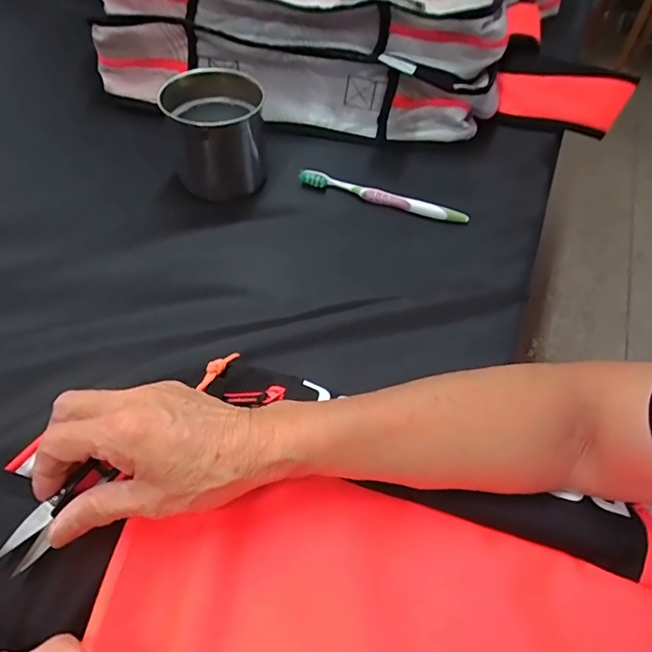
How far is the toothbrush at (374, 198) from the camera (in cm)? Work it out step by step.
Edges: (299, 174), (468, 219)
True size across the view ~ 19.2 cm
Apparent size = sqrt((468 - 299)**2 + (219 - 174)**2) = 175 px
Focal length ~ 470 px
Distance from the camera = focal length * true size / apparent size = 470 * 19.2 / 175 = 51.6 cm
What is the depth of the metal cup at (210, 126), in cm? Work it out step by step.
Edges: (210, 67), (210, 200)
True size across the view ~ 14.4 cm
Apparent size = 200 - 67 = 133 px
Distance from the camera = focal length * true size / apparent size = 470 * 14.4 / 133 = 50.9 cm
